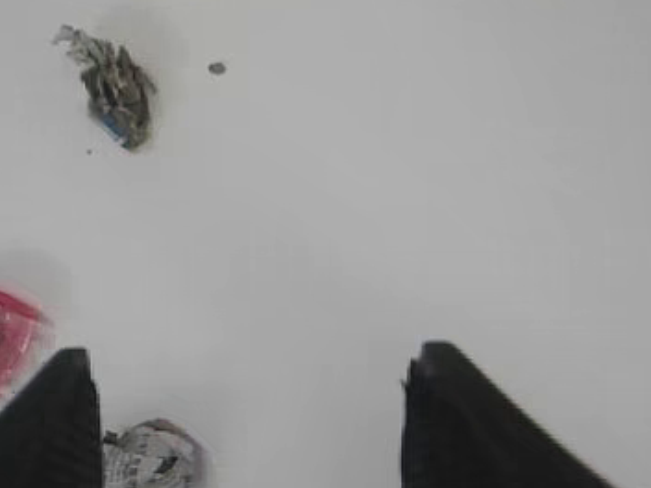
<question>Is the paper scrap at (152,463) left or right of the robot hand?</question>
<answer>Left</answer>
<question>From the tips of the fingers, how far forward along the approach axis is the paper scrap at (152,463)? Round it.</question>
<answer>5 in</answer>
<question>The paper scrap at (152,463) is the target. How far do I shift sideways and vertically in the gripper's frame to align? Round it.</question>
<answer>Left: 1 in; down: 5 in</answer>
